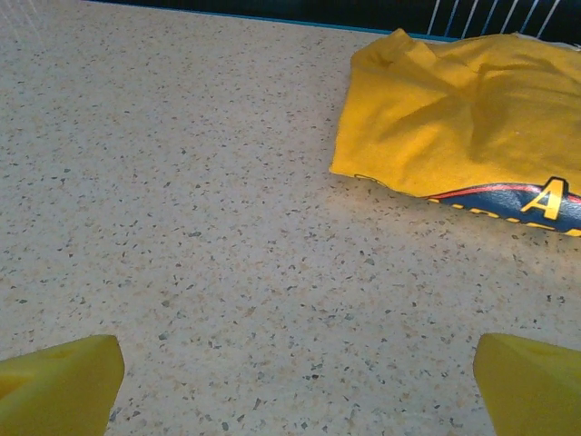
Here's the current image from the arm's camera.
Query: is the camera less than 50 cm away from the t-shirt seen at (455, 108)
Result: yes
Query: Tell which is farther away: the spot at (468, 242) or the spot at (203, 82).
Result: the spot at (203, 82)
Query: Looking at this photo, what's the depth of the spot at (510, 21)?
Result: 36.4 cm
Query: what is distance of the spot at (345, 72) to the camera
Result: 31.9 cm
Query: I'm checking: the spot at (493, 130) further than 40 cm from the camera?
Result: no
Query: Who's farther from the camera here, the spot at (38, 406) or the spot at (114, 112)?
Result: the spot at (114, 112)
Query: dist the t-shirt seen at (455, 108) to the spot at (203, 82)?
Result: 20.6 cm
